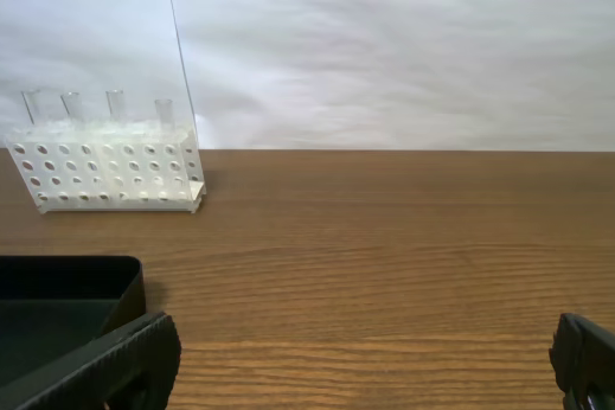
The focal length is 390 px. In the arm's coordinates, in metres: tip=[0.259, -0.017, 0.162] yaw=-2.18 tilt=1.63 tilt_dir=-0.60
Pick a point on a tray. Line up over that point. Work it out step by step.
Tray: pixel (52, 309)
Where the gripper would land: below the picture
Gap right in the picture ≈ -0.267 m
Gap up in the picture ≈ 0.145 m
Picture right, in the arm's axes = (cos(yaw), sin(yaw)) = (cos(-2.18), sin(-2.18)) = (-0.572, -0.820)
Picture up, in the arm's axes = (-sin(yaw), cos(yaw)) = (0.820, -0.572)
Move = gap right * picture right + gap up * picture up = -0.267 * (-0.572, -0.820) + 0.145 * (0.820, -0.572) = (0.272, 0.136) m
New position = tip + move = (0.259, -0.017) + (0.272, 0.136) = (0.531, 0.119) m
Distance to move = sqrt(0.272^2 + 0.136^2) = 0.304 m
Lined up before the move (within 0.02 m)? 0.304 >= 0.02, so no
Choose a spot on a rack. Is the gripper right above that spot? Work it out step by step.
Rack: pixel (107, 173)
Where the gripper would land: below the picture
Gap right in the picture ≈ -0.310 m
Gap up in the picture ≈ 0.304 m
Picture right, in the arm's axes = (cos(yaw), sin(yaw)) = (cos(-2.18), sin(-2.18)) = (-0.572, -0.820)
Picture up, in the arm's axes = (-sin(yaw), cos(yaw)) = (0.820, -0.572)
Move = gap right * picture right + gap up * picture up = -0.310 * (-0.572, -0.820) + 0.304 * (0.820, -0.572) = (0.427, 0.080) m
New position = tip + move = (0.259, -0.017) + (0.427, 0.080) = (0.686, 0.063) m
Distance to move = sqrt(0.427^2 + 0.080^2) = 0.434 m
Lined up (within 0.02 m)? 0.434 >= 0.02, so no
